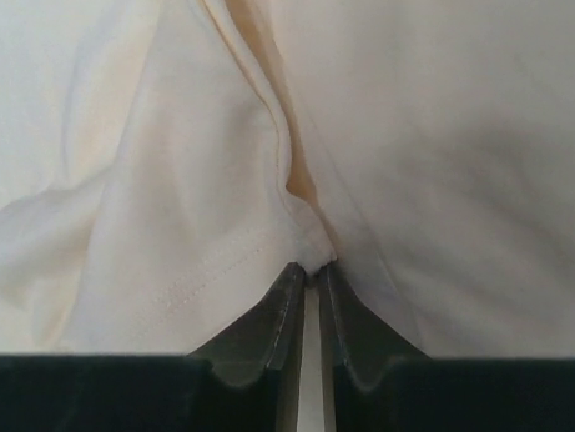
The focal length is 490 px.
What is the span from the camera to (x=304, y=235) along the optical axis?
0.144 metres

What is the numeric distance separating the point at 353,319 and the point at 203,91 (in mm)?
83

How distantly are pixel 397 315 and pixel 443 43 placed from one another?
2.98 inches

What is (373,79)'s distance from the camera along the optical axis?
0.416 ft

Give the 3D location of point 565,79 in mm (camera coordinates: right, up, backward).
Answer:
(65, 32, -110)

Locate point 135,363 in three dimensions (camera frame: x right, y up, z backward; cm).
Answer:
(-1.0, -1.0, -3.4)

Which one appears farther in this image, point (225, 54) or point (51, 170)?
point (51, 170)

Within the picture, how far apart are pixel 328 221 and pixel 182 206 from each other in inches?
1.89

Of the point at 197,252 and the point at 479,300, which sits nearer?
the point at 479,300

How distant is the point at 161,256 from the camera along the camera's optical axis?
16.7cm

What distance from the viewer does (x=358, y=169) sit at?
0.136 m

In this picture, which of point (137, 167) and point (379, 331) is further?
point (137, 167)

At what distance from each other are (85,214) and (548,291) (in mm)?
156

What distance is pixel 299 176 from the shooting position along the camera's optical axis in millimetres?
144

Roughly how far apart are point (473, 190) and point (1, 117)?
0.174 meters

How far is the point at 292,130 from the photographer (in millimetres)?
141

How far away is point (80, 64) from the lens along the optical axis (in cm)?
16.8

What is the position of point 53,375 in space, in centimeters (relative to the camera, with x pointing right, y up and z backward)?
(-1.6, -1.1, -3.4)

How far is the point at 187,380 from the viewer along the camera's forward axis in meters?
0.039

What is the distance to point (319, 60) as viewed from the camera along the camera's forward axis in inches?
5.17

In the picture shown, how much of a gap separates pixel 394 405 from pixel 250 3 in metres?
0.121

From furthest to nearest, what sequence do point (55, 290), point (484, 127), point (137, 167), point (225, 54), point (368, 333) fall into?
point (55, 290)
point (137, 167)
point (225, 54)
point (484, 127)
point (368, 333)

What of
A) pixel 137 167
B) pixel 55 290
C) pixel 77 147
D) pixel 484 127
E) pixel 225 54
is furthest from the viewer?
pixel 55 290
